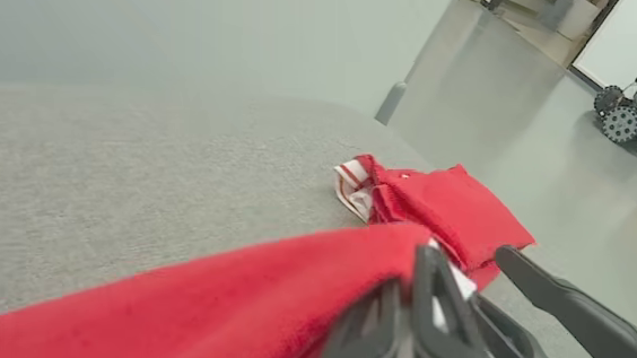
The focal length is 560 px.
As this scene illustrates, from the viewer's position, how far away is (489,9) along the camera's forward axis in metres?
4.208

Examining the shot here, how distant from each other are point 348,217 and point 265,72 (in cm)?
59.0

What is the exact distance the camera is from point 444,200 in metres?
0.455

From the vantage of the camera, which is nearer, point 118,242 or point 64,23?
point 118,242

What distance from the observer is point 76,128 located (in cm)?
39.1

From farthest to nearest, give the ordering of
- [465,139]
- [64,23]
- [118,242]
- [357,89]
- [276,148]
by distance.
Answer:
[465,139]
[357,89]
[64,23]
[276,148]
[118,242]

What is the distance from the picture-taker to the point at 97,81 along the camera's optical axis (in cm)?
81.0

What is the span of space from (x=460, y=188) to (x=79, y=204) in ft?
1.028

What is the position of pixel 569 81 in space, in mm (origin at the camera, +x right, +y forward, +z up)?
(1715, 3634, 670)

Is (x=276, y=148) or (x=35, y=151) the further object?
(x=276, y=148)

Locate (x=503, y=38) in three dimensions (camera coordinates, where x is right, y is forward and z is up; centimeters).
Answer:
(129.3, 379.7, 97.8)

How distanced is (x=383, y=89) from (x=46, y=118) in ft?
2.936

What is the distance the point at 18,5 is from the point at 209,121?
0.359 meters

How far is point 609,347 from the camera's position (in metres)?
0.197

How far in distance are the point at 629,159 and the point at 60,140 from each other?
3.069m

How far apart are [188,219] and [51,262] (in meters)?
0.088

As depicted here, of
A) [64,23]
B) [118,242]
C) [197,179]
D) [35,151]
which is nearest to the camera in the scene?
[118,242]

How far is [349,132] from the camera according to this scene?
1.936 feet

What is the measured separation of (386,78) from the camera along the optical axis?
1.193 m

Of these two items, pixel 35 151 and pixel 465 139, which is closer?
pixel 35 151

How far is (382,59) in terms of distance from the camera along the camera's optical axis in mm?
1142

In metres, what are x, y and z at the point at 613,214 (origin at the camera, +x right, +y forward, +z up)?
(1.199, 2.098, -0.134)

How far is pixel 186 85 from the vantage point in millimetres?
902
